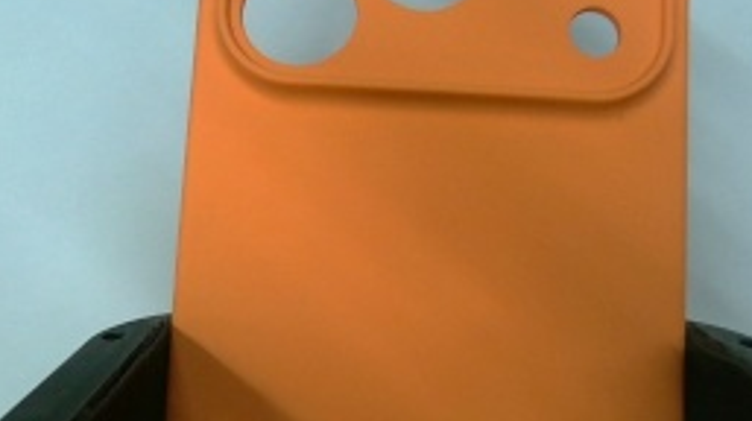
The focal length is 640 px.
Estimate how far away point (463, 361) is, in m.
0.08
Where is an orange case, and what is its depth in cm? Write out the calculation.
Position in the image: (428, 340)
Opposite edges: (178, 301), (684, 307)
Apparent span = sqrt((684 - 178)^2 + (307 - 301)^2) = 506 px
Real span: about 6.5 cm
Depth = focal length * real span / apparent span = 640 * 6.5 / 506 = 8.2 cm
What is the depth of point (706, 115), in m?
0.15
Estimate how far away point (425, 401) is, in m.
0.08
